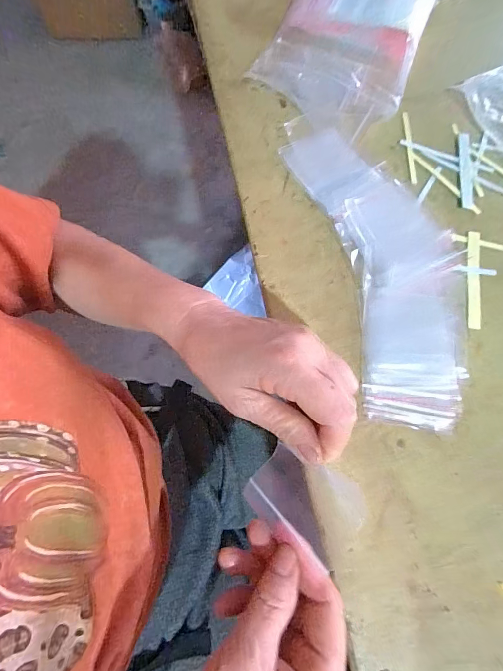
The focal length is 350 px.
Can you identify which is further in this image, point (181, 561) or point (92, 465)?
point (181, 561)

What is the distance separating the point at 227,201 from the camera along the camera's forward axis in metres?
1.24

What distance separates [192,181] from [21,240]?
3.849 feet

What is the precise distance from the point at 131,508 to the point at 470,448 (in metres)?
0.28

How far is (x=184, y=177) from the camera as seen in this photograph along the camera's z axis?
52.12 inches

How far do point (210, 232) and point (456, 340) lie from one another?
3.389 feet

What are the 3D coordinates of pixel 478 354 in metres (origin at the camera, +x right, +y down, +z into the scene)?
(0.197, 0.017, 0.304)

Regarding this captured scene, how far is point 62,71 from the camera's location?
4.475 feet

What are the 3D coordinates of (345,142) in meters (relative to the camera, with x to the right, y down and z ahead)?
(0.101, -0.208, 0.379)

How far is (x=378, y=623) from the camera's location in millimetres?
241

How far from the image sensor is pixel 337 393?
19.5 centimetres

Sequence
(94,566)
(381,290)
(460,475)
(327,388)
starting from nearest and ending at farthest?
(327,388) → (94,566) → (460,475) → (381,290)

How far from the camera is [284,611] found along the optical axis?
0.594ft

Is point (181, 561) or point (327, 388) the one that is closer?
point (327, 388)

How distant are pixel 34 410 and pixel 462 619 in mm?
321

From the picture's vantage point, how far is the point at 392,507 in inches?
10.44

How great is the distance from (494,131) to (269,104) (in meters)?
0.25

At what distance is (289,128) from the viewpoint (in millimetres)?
380

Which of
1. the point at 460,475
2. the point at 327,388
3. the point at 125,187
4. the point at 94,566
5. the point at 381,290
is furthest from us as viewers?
the point at 125,187

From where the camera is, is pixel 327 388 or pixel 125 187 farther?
pixel 125 187

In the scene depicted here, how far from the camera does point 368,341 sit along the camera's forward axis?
30.9 cm

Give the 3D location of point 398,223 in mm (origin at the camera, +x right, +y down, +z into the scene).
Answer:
(143, -108, 340)

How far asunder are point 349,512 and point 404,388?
107mm
